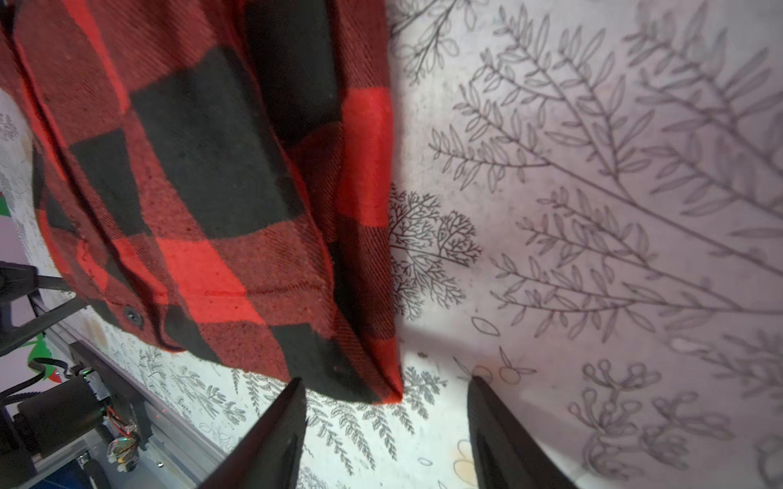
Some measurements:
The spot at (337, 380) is 0.021 metres above the tabletop.
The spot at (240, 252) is 0.033 metres above the tabletop.
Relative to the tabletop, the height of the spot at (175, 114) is 0.044 metres.
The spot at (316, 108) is 0.018 metres above the tabletop.
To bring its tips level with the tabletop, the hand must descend 0.018 metres.
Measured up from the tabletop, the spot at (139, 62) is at 0.048 metres.
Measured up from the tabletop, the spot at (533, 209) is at 0.000 metres.
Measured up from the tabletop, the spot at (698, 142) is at 0.000 metres.
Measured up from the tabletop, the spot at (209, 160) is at 0.040 metres.
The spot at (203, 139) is 0.041 metres above the tabletop.
